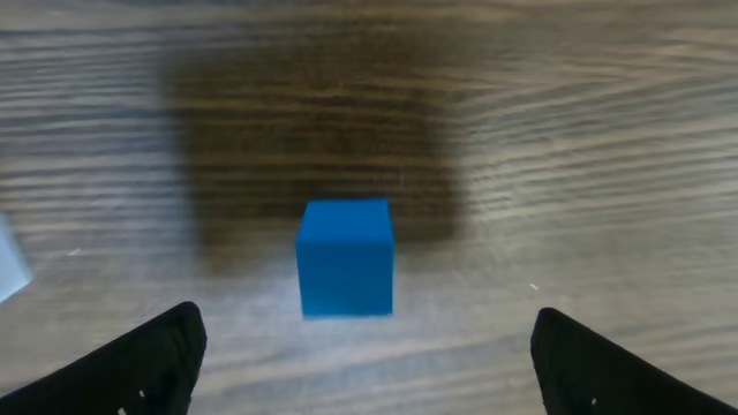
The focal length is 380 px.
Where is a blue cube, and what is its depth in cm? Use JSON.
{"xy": [344, 243], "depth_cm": 9.8}
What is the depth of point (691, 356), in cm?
15.2
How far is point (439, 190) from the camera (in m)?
0.121
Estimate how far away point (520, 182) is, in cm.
12.1
